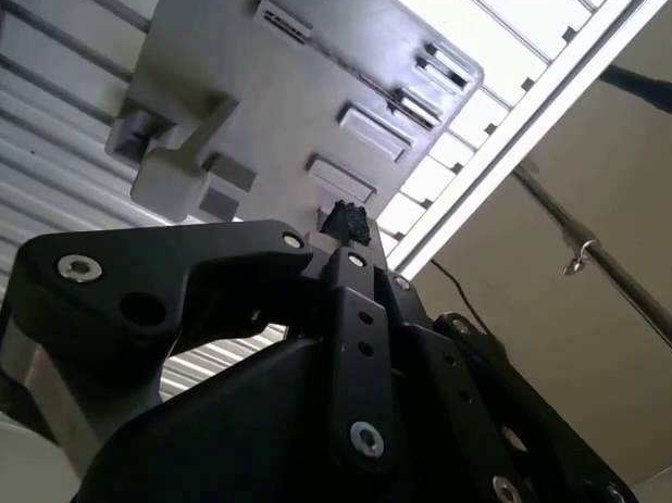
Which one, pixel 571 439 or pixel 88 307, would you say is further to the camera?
pixel 571 439

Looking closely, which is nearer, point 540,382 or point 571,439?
point 571,439

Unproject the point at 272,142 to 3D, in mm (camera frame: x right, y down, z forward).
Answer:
(-50, -85, 335)

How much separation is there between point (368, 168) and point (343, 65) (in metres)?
0.08

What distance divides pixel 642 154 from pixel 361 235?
1364 millimetres

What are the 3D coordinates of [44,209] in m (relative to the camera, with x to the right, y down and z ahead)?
(-0.254, -0.037, 0.372)

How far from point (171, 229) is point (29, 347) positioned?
3.3cm

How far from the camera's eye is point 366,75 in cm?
30.7

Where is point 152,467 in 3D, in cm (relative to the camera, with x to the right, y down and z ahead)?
(-2.2, 2.7, 5.3)

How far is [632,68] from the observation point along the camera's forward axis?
1.05 metres

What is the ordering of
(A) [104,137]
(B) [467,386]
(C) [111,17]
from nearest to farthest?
(B) [467,386], (C) [111,17], (A) [104,137]

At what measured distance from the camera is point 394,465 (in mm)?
61

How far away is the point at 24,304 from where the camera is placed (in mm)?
66

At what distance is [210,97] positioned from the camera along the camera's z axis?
318 mm

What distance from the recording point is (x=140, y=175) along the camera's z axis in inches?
8.01

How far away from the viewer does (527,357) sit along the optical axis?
167.5 centimetres

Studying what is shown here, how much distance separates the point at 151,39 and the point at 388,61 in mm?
167

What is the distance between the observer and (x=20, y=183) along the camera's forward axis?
35.9cm

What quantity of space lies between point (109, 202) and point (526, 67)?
0.35 m

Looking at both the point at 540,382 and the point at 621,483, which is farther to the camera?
the point at 540,382

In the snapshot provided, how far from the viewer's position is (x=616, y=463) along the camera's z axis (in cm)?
211.5

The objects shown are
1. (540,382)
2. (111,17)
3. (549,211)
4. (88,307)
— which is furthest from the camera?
(540,382)

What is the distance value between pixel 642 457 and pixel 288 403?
106.95 inches
